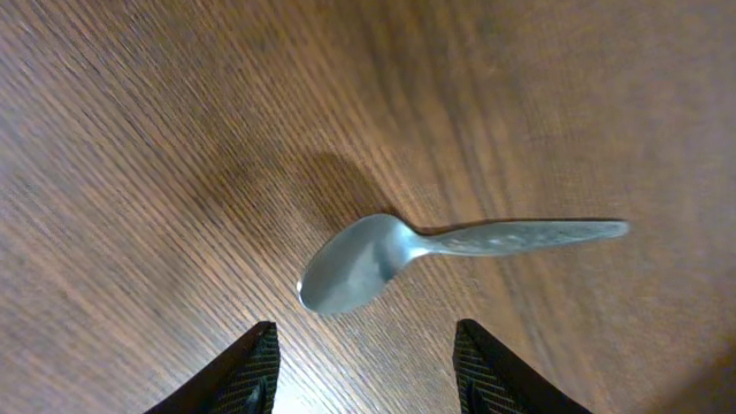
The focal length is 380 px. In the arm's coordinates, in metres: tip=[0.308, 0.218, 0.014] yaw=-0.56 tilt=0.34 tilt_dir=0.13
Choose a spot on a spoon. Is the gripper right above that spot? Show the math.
Spoon: pixel (376, 246)
Spot straight below the gripper: (344, 291)
Offset right in the picture ≈ 0.011 m
Offset up in the picture ≈ 0.015 m
Picture right, in the arm's axes = (cos(yaw), sin(yaw)) = (cos(-0.56), sin(-0.56)) = (0.847, -0.531)
Picture up, in the arm's axes = (-sin(yaw), cos(yaw)) = (0.531, 0.847)
Move = offset right × picture right + offset up × picture up = 0.011 × (0.847, -0.531) + 0.015 × (0.531, 0.847) = (0.017, 0.007) m
Goal = tip + move = (0.308, 0.218) + (0.017, 0.007) = (0.325, 0.225) m
Distance to move = √(0.017² + 0.007²) = 0.018 m
Lined up (within 0.02 m)? 0.018 < 0.02, so yes
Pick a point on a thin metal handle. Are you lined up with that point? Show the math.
Thin metal handle: pixel (499, 239)
Spot straight below the gripper: (344, 291)
Offset right in the picture ≈ 0.057 m
Offset up in the picture ≈ 0.012 m
Picture right, in the arm's axes = (cos(yaw), sin(yaw)) = (cos(-0.56), sin(-0.56)) = (0.847, -0.531)
Picture up, in the arm's axes = (-sin(yaw), cos(yaw)) = (0.531, 0.847)
Move = offset right × picture right + offset up × picture up = 0.057 × (0.847, -0.531) + 0.012 × (0.531, 0.847) = (0.055, -0.020) m
Goal = tip + move = (0.308, 0.218) + (0.055, -0.020) = (0.363, 0.198) m
Distance to move = √(0.055² + (-0.020)²) = 0.059 m
Lined up (within 0.02 m)? 0.059 ≥ 0.02, so no
